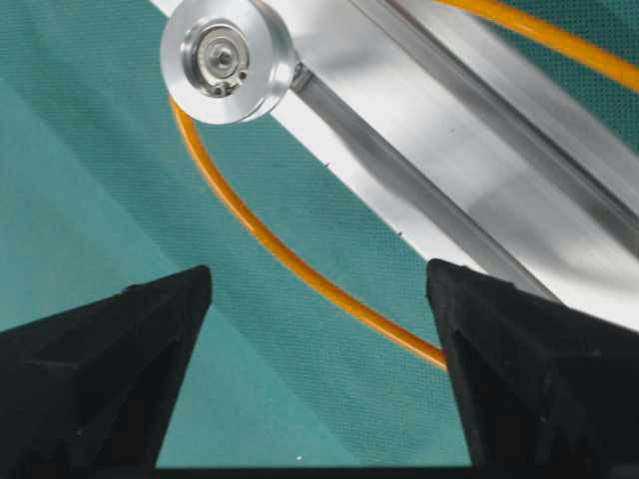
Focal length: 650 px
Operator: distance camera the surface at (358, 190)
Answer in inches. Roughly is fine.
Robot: approximately 8 inches
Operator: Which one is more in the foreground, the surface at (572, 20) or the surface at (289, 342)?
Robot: the surface at (572, 20)
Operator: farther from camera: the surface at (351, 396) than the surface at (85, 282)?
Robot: nope
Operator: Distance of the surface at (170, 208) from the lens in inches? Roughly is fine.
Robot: approximately 10 inches
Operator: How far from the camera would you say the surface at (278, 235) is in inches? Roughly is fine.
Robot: approximately 10 inches
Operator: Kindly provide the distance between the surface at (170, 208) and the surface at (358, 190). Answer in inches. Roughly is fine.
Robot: approximately 4 inches
